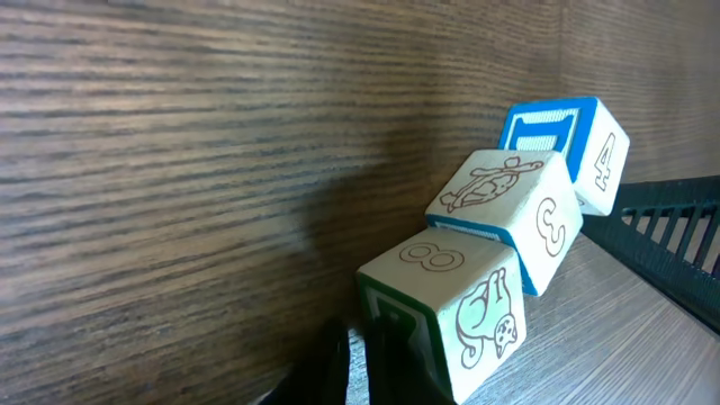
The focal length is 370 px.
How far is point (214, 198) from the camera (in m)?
0.077
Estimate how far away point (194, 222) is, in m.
0.075
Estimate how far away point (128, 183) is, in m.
0.068
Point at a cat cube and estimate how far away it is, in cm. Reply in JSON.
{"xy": [506, 201], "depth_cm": 9.6}
